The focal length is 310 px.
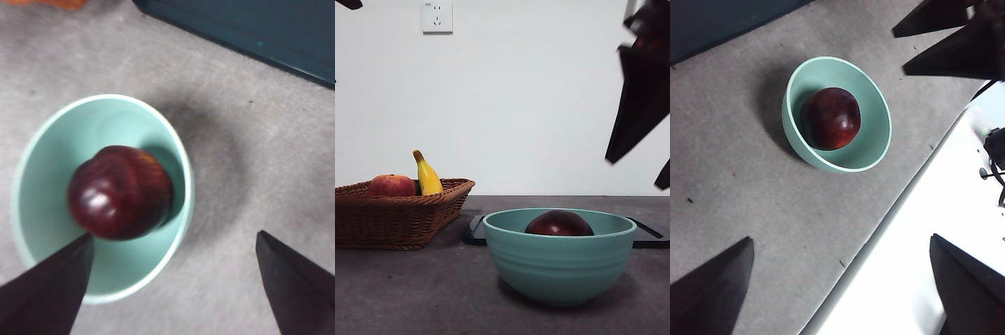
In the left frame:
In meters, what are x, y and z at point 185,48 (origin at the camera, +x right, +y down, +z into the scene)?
(0.014, -0.091, 0.241)

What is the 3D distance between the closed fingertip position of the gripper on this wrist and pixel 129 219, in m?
0.056

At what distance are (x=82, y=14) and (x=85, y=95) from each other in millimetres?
79

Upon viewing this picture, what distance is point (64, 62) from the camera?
0.284m

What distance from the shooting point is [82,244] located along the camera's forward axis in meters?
0.111

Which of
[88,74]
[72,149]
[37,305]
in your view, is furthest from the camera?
[88,74]

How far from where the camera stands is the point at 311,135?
19.9cm

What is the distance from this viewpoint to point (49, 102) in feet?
0.927

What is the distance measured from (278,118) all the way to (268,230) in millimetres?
74

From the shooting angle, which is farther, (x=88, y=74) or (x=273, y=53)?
(x=88, y=74)

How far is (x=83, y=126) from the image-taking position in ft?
0.671

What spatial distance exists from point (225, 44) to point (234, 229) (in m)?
0.130

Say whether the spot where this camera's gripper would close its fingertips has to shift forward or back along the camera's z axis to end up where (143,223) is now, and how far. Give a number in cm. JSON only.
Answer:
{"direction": "forward", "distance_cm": 5.5}

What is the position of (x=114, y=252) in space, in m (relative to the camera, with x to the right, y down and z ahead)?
(-0.036, 0.058, 0.213)

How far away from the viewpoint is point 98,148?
0.218 metres

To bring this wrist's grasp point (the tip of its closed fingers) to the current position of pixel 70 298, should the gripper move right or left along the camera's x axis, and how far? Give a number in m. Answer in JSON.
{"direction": "left", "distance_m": 0.034}

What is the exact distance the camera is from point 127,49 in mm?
261

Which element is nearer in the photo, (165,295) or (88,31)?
(165,295)

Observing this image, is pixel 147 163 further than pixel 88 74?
No

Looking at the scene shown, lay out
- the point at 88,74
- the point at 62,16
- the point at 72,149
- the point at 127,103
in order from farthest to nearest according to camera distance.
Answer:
the point at 62,16
the point at 88,74
the point at 72,149
the point at 127,103

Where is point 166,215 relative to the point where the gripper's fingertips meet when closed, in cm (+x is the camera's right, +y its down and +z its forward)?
(-0.4, 0.2, 8.1)

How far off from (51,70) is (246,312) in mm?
252

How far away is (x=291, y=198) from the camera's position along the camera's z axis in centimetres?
19.8

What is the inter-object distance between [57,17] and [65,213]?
0.192 metres

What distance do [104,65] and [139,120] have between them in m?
0.094

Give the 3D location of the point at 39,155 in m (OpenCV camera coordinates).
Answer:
(-0.079, -0.008, 0.199)

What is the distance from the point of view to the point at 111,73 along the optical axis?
0.863ft
